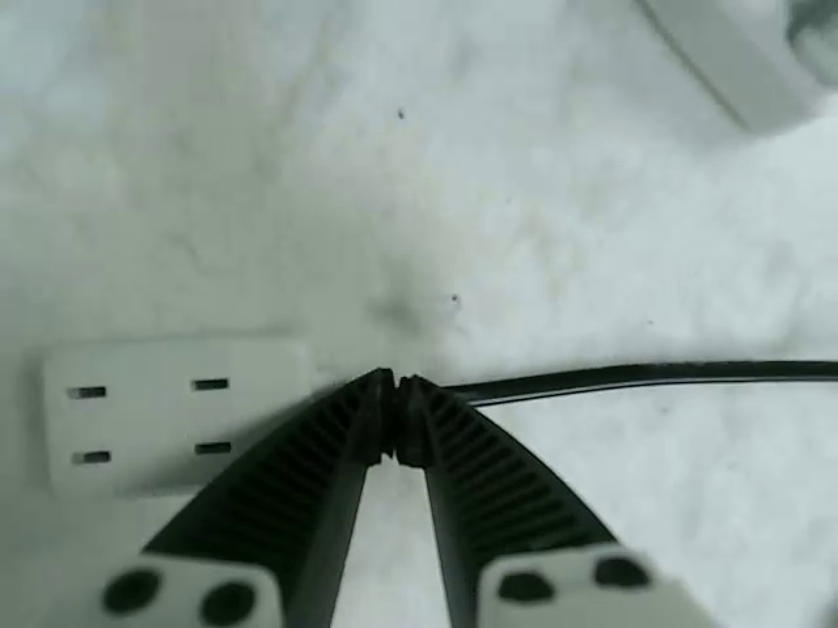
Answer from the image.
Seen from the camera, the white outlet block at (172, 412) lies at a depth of 126 mm.
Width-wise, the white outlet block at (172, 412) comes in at 31 mm.
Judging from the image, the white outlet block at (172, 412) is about 53 mm long.
